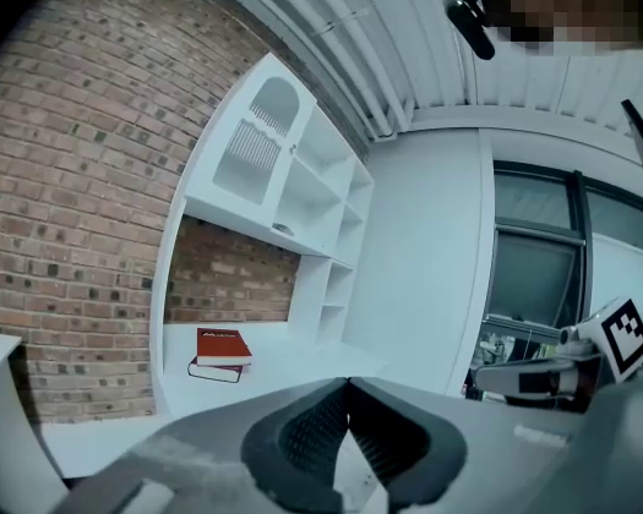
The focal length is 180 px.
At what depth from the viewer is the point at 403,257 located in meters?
1.28

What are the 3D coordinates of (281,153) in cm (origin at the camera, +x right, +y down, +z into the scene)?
(-15.1, -37.9, 64.4)

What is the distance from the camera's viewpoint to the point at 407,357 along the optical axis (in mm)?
1087

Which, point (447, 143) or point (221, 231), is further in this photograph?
point (447, 143)

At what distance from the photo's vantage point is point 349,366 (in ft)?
2.46

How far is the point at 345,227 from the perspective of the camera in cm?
126.8

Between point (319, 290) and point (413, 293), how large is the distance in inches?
27.52

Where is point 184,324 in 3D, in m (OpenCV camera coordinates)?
(-0.565, 0.257, 0.639)

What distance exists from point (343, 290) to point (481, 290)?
0.92 m

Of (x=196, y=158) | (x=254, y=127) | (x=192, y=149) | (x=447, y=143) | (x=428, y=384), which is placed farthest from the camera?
(x=447, y=143)

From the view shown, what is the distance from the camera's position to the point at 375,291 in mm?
1342

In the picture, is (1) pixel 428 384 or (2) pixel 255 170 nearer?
(2) pixel 255 170

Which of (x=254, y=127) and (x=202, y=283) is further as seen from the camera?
(x=202, y=283)

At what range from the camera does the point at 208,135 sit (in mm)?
466

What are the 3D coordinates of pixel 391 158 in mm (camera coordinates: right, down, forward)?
(620, -931, 1564)

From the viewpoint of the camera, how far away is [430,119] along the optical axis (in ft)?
4.25

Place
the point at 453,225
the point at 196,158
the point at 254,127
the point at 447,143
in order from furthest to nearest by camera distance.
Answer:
1. the point at 447,143
2. the point at 453,225
3. the point at 254,127
4. the point at 196,158

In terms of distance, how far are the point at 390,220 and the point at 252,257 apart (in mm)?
1056

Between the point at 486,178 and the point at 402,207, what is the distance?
0.71 m

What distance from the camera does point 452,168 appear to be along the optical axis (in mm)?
1221

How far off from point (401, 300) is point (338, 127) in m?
1.44

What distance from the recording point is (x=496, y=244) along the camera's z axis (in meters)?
1.12

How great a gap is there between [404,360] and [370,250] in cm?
88.1
